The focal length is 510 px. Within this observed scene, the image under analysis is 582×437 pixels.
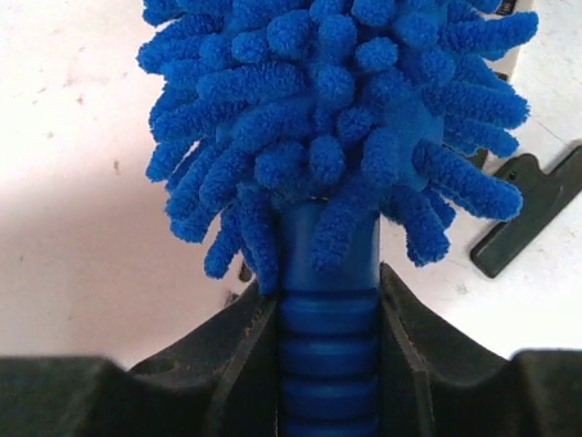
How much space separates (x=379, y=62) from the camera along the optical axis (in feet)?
0.338

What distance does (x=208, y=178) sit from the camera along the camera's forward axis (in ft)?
0.373

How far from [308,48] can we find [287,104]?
0.043ft

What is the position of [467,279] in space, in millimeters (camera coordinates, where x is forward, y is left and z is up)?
(303, -108, -38)

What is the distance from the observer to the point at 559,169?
0.950 feet

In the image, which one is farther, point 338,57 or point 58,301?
point 58,301

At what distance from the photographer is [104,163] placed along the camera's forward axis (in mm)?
378

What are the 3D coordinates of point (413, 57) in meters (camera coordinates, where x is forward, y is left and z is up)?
(0.106, -0.026, 0.035)

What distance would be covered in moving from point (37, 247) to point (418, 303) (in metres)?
0.344

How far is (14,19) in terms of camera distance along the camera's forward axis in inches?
16.45

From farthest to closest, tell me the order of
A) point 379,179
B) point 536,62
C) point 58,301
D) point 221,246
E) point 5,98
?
1. point 5,98
2. point 58,301
3. point 536,62
4. point 221,246
5. point 379,179

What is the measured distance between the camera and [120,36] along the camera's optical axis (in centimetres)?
39.1

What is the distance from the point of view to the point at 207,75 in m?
0.114

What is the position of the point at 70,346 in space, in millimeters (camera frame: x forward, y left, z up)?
(363, 152, -88)

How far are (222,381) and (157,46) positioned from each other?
85 millimetres

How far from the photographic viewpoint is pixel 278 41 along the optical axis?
0.105 meters

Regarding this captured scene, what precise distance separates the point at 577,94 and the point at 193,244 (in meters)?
0.269

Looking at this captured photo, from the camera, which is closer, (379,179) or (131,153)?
(379,179)

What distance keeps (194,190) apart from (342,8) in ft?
0.171

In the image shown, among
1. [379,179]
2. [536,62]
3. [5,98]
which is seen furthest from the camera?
[5,98]

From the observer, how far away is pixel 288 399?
0.115 meters

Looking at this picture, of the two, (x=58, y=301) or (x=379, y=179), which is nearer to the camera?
(x=379, y=179)

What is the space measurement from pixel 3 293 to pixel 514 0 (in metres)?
0.397
